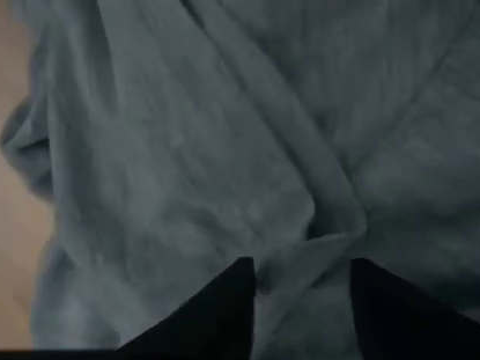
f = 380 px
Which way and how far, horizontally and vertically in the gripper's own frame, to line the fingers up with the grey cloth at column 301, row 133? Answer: 0.001 metres to the left and 0.037 metres up
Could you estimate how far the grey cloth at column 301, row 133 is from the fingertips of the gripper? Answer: 0.049 metres
